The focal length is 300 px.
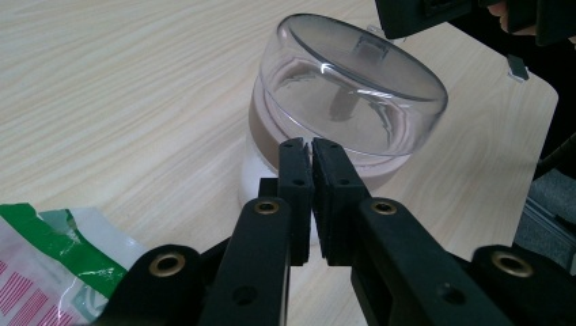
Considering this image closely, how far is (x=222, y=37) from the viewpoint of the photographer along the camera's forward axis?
0.291 meters

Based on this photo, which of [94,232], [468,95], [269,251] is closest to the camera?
[269,251]

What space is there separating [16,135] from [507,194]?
38.0cm

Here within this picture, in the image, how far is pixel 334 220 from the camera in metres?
0.081

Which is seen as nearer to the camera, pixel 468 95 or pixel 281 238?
pixel 281 238

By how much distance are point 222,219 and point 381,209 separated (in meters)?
0.135

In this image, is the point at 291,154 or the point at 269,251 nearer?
the point at 269,251

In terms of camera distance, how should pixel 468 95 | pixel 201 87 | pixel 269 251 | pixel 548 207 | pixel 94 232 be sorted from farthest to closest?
pixel 548 207, pixel 468 95, pixel 201 87, pixel 94 232, pixel 269 251

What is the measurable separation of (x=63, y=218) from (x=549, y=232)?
1407 millimetres

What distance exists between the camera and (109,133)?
0.206 m

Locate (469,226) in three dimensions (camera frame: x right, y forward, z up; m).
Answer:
(0.144, 0.230, -0.050)

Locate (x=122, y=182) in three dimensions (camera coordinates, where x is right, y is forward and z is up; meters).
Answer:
(-0.106, 0.189, -0.013)

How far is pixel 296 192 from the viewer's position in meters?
0.082

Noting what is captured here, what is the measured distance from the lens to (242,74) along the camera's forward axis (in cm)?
26.9

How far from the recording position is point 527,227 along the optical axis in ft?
3.421

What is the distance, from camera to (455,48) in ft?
1.259

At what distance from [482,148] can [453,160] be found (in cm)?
4.5

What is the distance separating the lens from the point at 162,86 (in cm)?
24.0

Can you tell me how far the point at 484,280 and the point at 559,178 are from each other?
1599 mm

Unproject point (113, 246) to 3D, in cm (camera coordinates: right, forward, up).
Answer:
(-7.0, 11.8, -3.4)

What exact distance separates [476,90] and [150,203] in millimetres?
360

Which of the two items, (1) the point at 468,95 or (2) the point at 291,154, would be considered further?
(1) the point at 468,95

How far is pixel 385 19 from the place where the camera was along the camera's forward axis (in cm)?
14.0
